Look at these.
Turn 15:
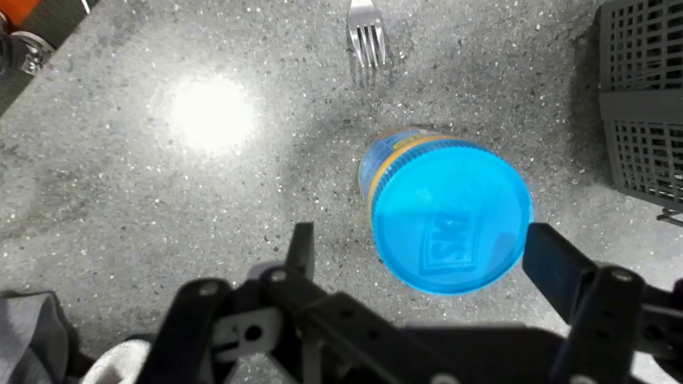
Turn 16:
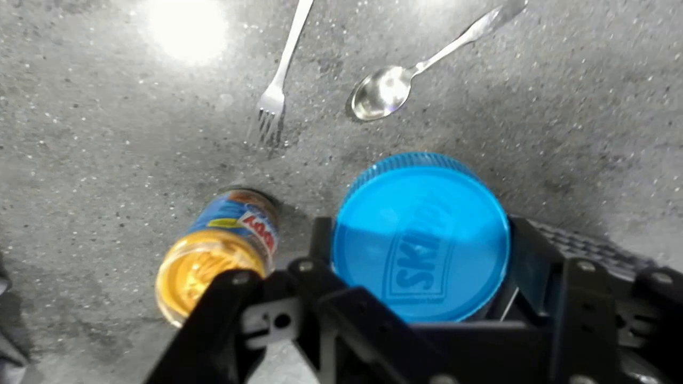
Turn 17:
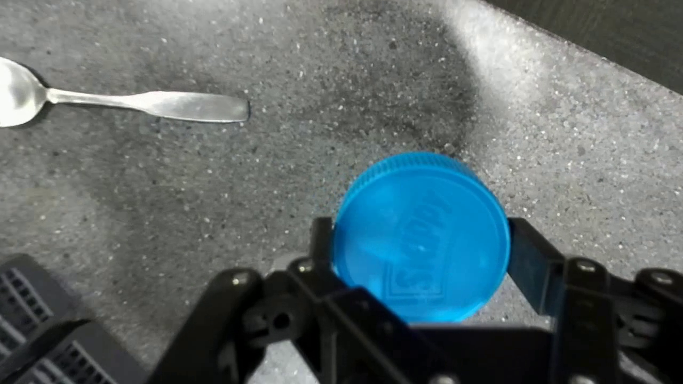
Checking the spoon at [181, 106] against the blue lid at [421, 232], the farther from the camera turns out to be the spoon.
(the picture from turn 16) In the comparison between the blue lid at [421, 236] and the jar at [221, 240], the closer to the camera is the blue lid.
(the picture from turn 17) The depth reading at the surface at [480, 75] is 21.8 cm.
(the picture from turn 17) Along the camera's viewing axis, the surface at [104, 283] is 25.9 cm out.
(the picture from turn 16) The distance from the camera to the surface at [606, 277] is 11.5 cm.
